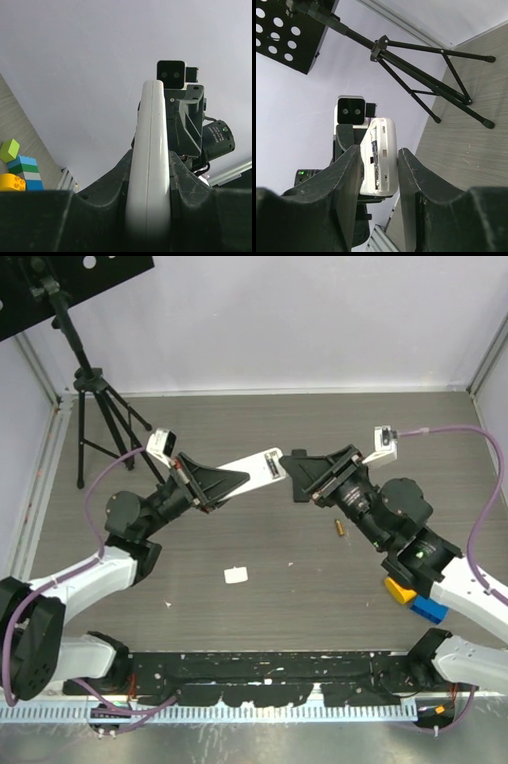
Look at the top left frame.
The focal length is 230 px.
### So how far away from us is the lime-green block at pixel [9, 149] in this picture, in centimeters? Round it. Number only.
50

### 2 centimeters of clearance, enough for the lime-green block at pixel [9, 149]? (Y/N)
N

